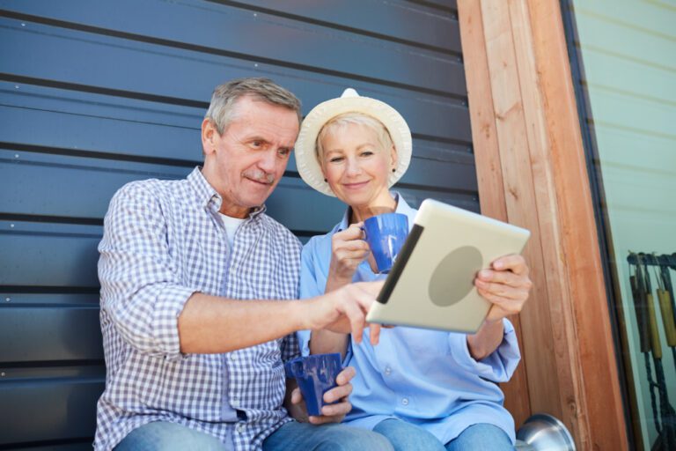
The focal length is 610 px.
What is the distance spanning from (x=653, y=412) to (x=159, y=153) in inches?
94.6

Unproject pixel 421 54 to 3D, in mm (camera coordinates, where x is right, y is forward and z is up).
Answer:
(464, 3383, 955)

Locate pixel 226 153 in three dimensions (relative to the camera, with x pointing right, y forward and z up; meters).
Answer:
(-0.42, 2.28, 0.27)

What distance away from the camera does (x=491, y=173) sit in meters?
3.29

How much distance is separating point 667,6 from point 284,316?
2445 mm

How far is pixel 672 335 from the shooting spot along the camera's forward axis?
262cm

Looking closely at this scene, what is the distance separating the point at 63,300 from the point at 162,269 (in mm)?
756

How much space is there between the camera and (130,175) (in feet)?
8.05

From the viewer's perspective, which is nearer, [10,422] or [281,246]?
[10,422]

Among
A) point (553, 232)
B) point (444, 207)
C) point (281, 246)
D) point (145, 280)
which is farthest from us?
point (553, 232)

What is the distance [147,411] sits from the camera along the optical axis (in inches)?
70.1

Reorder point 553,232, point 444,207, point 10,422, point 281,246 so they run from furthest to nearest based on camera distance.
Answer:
point 553,232 > point 281,246 > point 10,422 > point 444,207

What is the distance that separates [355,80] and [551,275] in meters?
1.37

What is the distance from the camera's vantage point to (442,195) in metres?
3.25

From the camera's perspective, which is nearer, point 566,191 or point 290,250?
point 290,250

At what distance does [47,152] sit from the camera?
7.59 feet

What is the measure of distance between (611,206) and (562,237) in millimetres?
274

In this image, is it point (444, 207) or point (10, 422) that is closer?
point (444, 207)

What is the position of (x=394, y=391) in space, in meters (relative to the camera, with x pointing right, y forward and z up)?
(0.20, 2.15, -0.59)

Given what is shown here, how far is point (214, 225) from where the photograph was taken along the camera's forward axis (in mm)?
2188

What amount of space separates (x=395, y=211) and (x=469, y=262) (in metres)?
0.98

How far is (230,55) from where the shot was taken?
2.80 metres

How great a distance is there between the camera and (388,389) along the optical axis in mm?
2156
